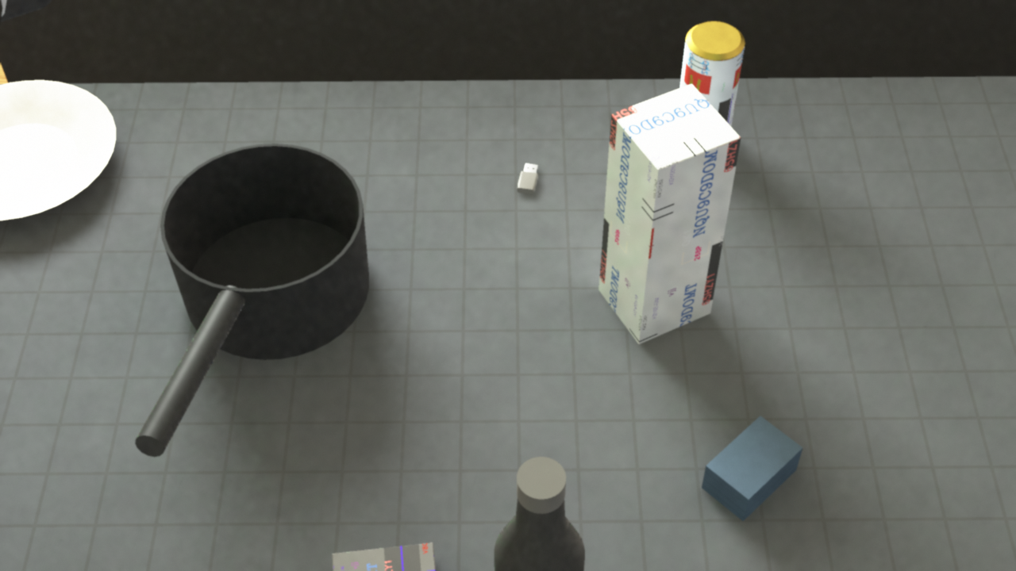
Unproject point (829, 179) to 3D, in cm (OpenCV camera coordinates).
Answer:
(30.8, -10.1, 130.9)

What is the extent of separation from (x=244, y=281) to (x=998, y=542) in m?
0.669

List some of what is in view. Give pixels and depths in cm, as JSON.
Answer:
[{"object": "plug", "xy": [528, 179], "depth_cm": 130.0}, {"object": "pot", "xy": [259, 244], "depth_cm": 125.4}]

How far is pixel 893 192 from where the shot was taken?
1.298 m

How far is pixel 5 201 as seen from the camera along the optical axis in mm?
1290

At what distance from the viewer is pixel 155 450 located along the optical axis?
38.73 inches

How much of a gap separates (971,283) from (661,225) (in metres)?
0.336

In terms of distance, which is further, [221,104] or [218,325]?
[221,104]

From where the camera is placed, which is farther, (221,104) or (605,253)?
(221,104)

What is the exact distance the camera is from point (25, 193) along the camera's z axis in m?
1.297

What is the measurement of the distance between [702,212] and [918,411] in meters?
0.253

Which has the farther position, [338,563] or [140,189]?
[140,189]

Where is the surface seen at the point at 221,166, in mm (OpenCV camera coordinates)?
(-252, -105, 1206)

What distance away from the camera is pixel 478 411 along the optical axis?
1.139m

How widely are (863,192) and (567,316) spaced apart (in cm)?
32.2

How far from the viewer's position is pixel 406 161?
4.355 ft

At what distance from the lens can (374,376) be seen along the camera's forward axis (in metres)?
1.163

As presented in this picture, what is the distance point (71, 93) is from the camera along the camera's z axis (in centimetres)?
136.0
